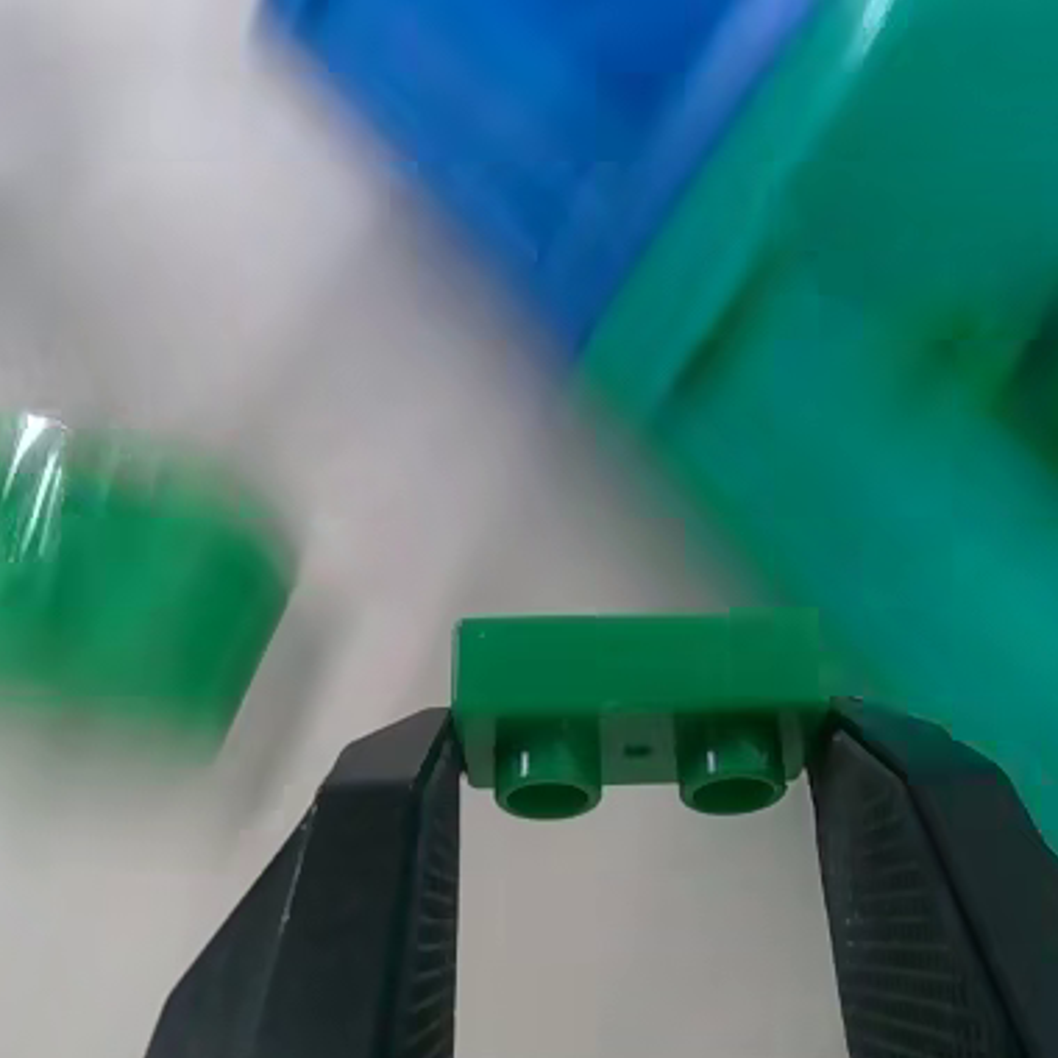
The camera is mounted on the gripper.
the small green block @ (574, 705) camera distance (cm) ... 9.3
